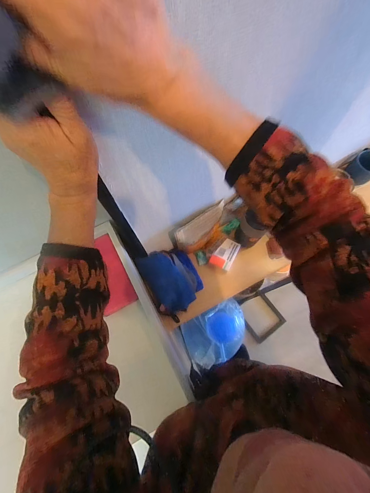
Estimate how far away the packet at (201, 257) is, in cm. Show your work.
Opposite edges: (199, 250), (203, 265)
Physical size ≈ 4.4 cm
Apparent size = sqrt((203 - 199)^2 + (265 - 250)^2) = 16 px
Focal length ≈ 230 px
Depth = focal length * physical size / apparent size = 230 * 4.4 / 16 = 63.3 cm
